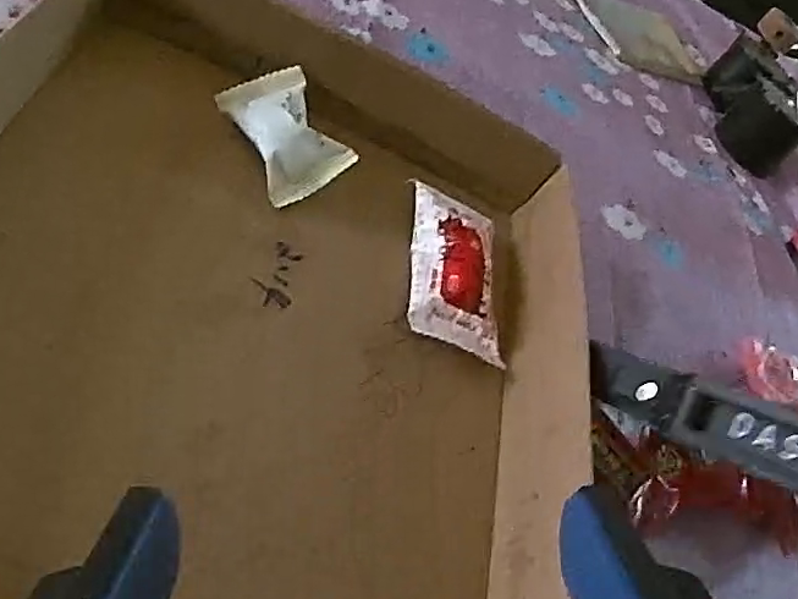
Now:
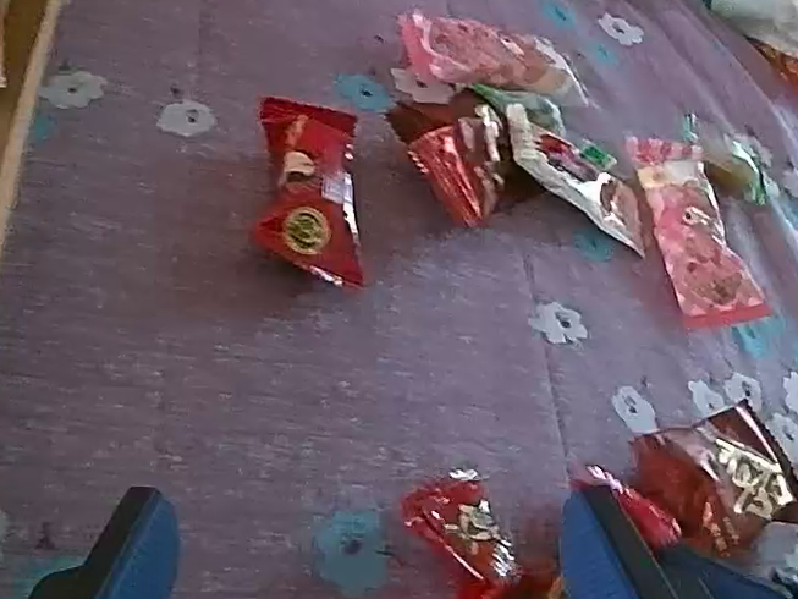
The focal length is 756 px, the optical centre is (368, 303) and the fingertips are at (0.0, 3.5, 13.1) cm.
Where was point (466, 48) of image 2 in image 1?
[788, 381]
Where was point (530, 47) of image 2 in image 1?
out of view
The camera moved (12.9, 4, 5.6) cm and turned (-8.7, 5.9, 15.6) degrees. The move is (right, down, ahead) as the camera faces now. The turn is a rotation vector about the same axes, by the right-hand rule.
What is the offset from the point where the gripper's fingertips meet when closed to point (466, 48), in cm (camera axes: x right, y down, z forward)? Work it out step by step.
In image 1: (788, 381)
Lens distortion: too large to triangulate
Depth ≈ 29.2 cm
Right of the camera ≈ 3.9 cm
Down from the camera ≈ -10.3 cm
From the fingertips = (right, down, depth) - fingertips = (3.9, -10.3, 29.2) - (0.0, 3.5, 13.1) = (3.9, -13.8, 16.1) cm
Between the fingers? no
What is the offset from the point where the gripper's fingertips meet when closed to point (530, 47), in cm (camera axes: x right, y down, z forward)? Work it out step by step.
In image 1: out of view, so can't triangulate
Depth ≈ 31.3 cm
Right of the camera ≈ 7.1 cm
Down from the camera ≈ -11.3 cm
From the fingertips = (right, down, depth) - fingertips = (7.1, -11.3, 31.3) - (0.0, 3.5, 13.1) = (7.1, -14.8, 18.2) cm
Between the fingers? no
